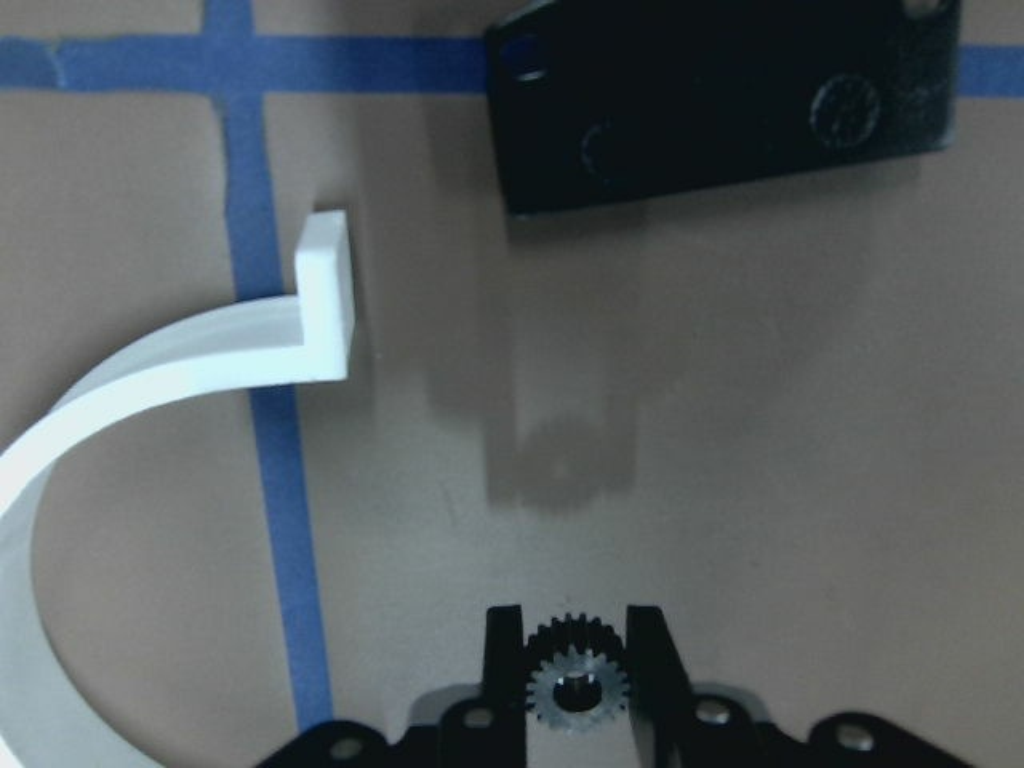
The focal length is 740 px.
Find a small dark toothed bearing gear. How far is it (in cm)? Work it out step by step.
Location: (578, 684)
Opposite edges: (577, 618), (577, 732)
Span in the image = 732 − 618 = 114 px
True span ≈ 2.3 cm
Distance = focal length × true span / span in the image = 740 × 2.3 / 114 = 14.9 cm
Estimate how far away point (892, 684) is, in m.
0.22
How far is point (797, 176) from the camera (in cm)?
15.7
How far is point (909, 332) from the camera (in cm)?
17.4
